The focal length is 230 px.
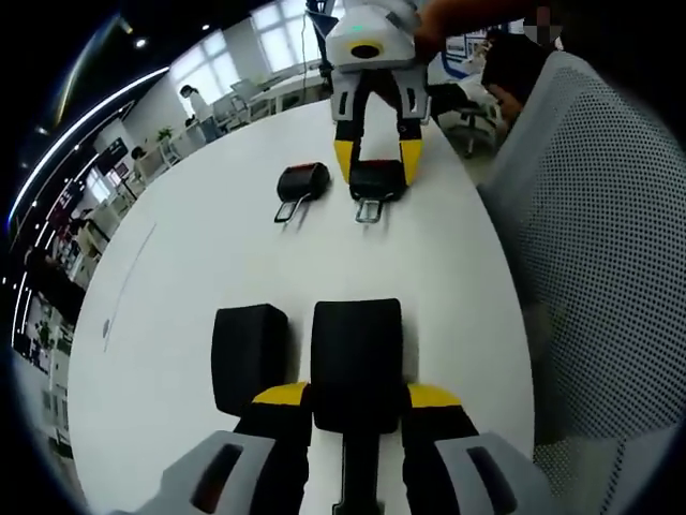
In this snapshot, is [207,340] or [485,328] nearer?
[485,328]

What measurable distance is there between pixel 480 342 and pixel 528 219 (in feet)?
0.399

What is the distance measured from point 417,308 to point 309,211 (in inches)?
5.72

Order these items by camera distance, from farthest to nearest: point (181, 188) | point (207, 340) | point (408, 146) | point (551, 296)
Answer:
1. point (181, 188)
2. point (408, 146)
3. point (207, 340)
4. point (551, 296)

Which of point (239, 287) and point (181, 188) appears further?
point (181, 188)

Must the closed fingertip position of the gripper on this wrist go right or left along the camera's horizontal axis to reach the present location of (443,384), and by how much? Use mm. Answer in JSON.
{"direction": "right", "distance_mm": 52}

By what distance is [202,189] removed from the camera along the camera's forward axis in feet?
1.104

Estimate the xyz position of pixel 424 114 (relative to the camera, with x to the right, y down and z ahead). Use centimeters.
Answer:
(6.8, -15.3, 17.5)

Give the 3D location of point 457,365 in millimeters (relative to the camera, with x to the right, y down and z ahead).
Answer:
(66, 59, 128)

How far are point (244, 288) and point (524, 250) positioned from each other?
0.255 meters

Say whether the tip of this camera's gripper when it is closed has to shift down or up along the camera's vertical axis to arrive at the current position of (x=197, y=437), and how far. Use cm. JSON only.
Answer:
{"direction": "down", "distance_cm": 8.0}

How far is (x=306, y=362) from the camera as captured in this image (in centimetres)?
14.8

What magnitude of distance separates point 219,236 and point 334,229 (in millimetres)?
150

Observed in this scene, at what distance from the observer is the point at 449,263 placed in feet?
0.545

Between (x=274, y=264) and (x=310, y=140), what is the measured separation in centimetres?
25.7

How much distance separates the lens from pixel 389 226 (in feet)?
0.642

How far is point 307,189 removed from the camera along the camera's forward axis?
0.744 feet

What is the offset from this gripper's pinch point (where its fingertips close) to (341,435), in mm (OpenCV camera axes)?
(-12, 42, 2)

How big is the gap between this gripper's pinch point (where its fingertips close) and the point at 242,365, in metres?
0.074

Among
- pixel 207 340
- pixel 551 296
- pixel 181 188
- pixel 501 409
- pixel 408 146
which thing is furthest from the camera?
pixel 181 188

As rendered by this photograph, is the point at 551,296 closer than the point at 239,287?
Yes

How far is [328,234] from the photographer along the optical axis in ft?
0.671

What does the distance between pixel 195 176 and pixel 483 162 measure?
182.2cm

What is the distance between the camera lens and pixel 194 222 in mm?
277

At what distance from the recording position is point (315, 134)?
346mm

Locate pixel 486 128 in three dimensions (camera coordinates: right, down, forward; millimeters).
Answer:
(1184, -1302, 1508)

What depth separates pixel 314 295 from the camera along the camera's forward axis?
17.4cm
